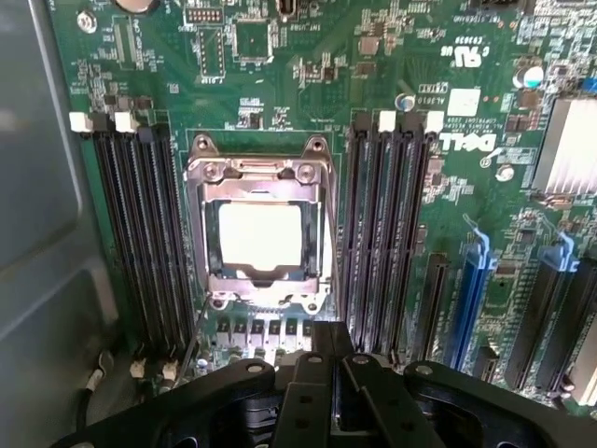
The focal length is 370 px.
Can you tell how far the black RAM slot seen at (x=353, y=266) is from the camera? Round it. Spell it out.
Twenty centimetres
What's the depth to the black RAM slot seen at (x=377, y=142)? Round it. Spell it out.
Seventeen centimetres
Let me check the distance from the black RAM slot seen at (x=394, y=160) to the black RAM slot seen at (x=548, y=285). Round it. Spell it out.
Eleven centimetres
